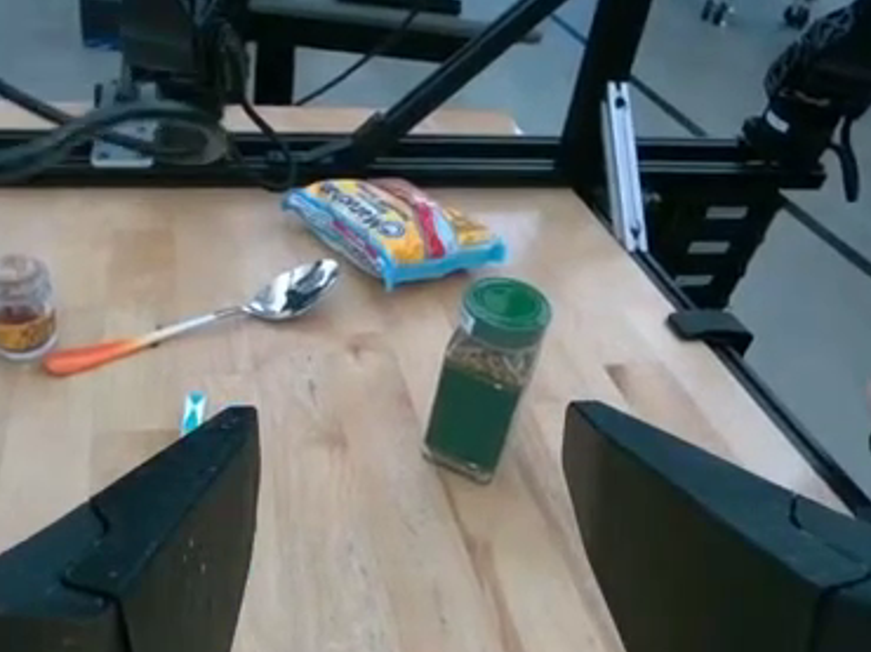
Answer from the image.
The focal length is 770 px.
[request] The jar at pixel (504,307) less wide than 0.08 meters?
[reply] yes
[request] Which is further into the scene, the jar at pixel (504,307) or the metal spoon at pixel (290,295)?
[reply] metal spoon
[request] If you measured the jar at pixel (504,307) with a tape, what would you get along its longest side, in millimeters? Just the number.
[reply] 111
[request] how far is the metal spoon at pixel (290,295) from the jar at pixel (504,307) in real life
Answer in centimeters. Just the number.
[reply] 18.1
